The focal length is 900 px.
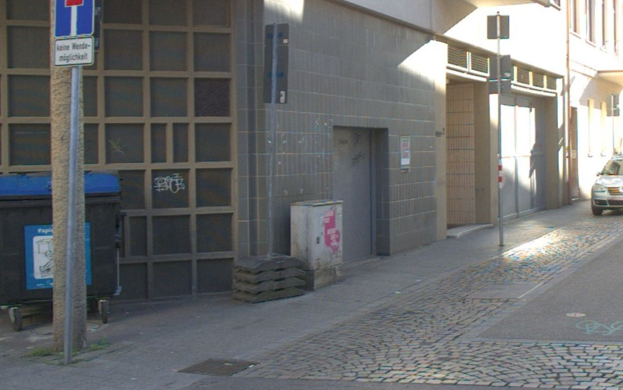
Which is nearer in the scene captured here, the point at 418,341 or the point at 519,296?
the point at 418,341

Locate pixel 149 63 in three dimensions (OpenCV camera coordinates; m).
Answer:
(-1.85, -1.43, 10.38)

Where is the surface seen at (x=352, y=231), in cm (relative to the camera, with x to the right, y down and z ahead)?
(61, 52, 1347)

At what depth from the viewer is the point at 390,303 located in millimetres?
10251

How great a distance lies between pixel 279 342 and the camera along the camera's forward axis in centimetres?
832

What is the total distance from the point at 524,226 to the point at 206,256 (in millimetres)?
10352

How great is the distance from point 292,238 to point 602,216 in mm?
12458

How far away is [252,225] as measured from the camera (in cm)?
1073

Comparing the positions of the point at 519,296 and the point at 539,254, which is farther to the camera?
the point at 539,254

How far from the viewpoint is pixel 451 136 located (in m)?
19.3

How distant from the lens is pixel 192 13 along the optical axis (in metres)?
10.4

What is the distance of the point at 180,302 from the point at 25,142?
237cm

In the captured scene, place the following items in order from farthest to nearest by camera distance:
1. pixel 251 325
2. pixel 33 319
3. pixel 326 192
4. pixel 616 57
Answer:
1. pixel 616 57
2. pixel 326 192
3. pixel 33 319
4. pixel 251 325

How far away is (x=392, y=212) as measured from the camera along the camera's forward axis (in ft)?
46.2

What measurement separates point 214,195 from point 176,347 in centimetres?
285

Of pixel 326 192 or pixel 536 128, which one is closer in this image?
pixel 326 192

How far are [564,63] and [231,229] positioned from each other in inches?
668

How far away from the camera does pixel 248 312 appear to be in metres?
9.57

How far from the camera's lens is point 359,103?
42.6 ft

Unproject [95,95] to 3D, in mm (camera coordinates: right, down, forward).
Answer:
(-2417, -1068, 10260)

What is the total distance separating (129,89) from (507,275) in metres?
5.33

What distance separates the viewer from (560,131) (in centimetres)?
2514

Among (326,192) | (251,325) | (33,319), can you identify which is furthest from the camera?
(326,192)
